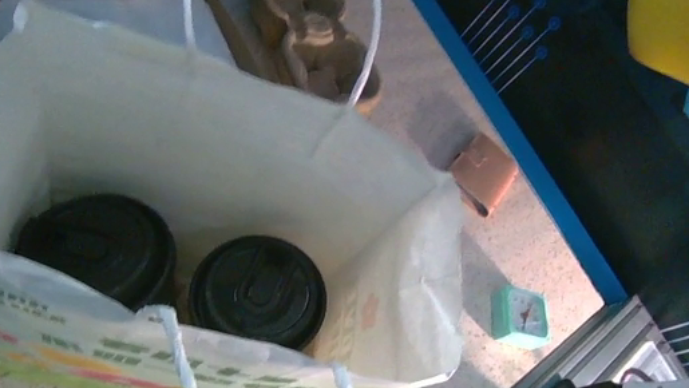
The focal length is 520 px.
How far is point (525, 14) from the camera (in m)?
0.75
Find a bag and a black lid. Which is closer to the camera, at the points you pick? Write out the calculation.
Bag: pixel (76, 107), depth ≈ 26.9 cm
Black lid: pixel (257, 288), depth ≈ 32.9 cm
Compare the depths: 26.9 < 32.9
Closer to the camera: bag
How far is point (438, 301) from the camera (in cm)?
26.3
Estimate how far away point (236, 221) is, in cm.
35.8
